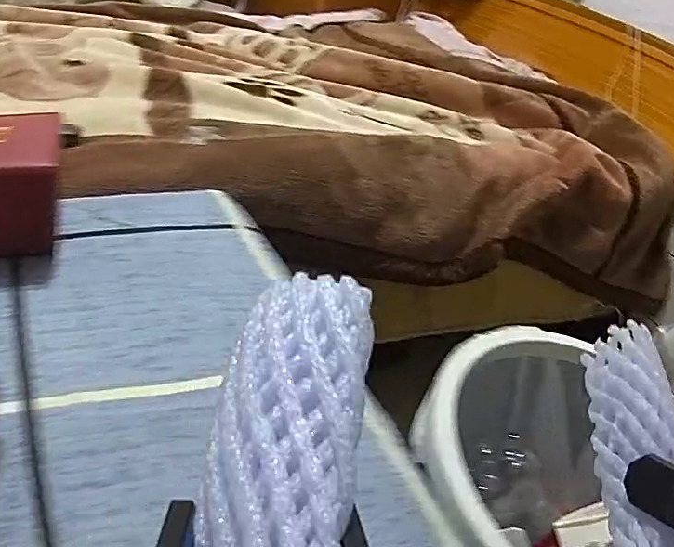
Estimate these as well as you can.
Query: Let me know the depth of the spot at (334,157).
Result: approximately 27.6 inches
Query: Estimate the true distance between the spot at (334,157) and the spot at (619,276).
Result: approximately 24.2 inches
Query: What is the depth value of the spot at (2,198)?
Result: approximately 11.6 inches
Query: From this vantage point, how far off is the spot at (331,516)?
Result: approximately 3.7 inches
